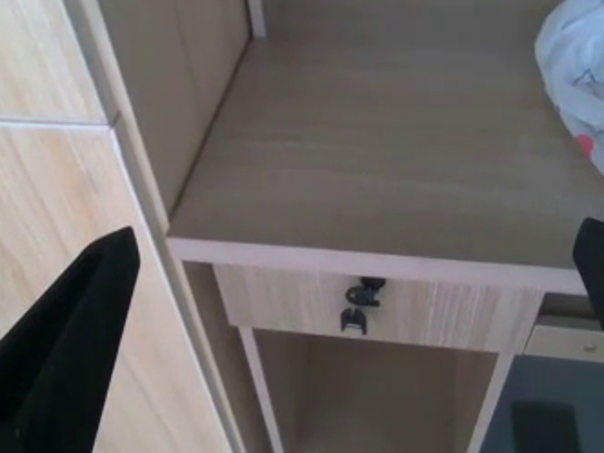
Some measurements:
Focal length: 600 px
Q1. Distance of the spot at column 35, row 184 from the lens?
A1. ~44.5 cm

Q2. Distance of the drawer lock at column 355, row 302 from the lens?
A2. ~49.3 cm

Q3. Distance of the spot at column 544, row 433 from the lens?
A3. ~94.4 cm

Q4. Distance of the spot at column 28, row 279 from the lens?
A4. ~52.9 cm

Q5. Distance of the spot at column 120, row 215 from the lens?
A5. ~45.6 cm

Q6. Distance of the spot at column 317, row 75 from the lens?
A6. ~60.8 cm

